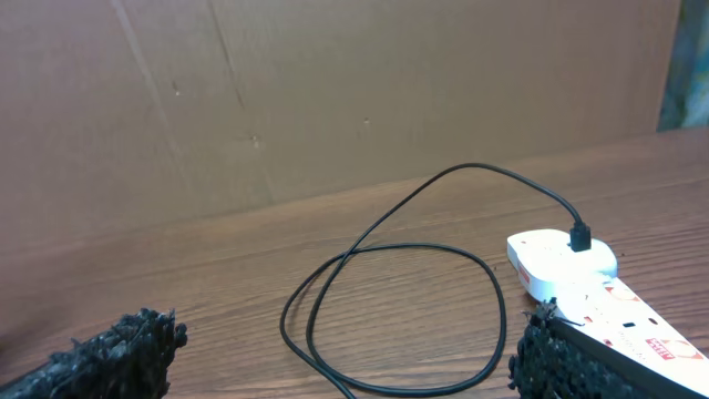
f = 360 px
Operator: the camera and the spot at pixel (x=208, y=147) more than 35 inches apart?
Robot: no
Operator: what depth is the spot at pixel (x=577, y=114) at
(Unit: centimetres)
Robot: about 59.6 centimetres
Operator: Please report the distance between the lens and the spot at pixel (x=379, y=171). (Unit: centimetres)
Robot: about 63.8 centimetres
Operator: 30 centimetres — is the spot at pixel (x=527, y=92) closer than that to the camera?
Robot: no
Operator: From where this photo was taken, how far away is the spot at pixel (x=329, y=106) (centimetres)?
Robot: about 59.2 centimetres
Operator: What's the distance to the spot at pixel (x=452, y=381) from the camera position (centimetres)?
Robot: about 27.6 centimetres
